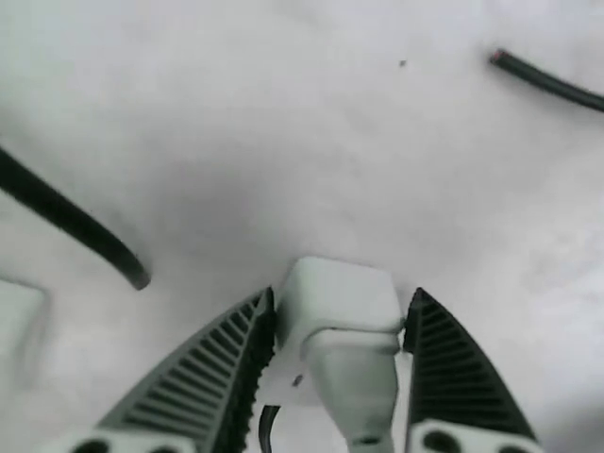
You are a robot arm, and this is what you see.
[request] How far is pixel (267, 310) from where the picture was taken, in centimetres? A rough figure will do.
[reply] Roughly 11 centimetres from the viewpoint.
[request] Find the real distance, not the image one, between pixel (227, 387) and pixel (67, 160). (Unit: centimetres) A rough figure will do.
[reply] It's about 6 centimetres.
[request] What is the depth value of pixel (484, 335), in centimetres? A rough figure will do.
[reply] I'd estimate 14 centimetres.
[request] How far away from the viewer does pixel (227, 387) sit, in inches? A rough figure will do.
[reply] The camera is 3 inches from pixel (227, 387).
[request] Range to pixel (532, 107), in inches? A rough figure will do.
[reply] Its depth is about 4 inches.
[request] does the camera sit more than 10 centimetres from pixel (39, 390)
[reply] Yes
